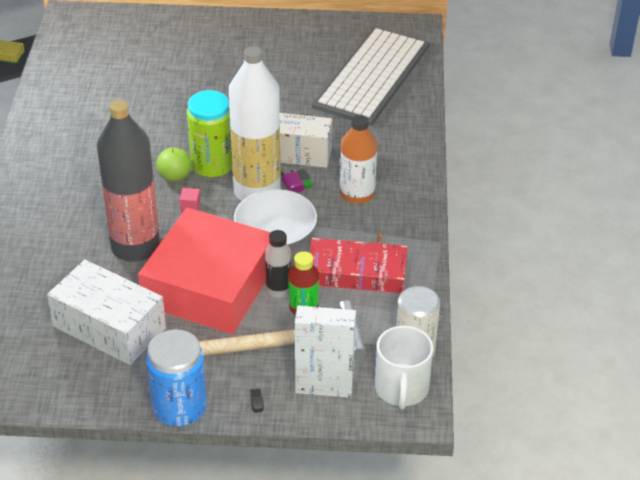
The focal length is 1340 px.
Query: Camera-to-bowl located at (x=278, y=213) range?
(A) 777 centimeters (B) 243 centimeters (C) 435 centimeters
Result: B
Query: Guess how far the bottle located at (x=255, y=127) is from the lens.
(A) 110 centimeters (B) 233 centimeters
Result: B
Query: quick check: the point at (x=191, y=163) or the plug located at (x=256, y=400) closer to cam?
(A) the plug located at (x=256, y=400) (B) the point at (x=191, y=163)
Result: A
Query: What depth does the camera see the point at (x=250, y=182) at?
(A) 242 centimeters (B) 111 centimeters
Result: A
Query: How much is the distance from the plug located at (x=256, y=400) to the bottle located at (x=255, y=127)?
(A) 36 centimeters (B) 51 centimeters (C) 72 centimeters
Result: B
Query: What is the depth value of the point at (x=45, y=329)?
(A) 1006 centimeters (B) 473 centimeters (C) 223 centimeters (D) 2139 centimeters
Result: C
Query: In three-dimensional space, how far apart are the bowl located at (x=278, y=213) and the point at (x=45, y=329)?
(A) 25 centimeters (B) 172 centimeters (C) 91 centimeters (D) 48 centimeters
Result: D
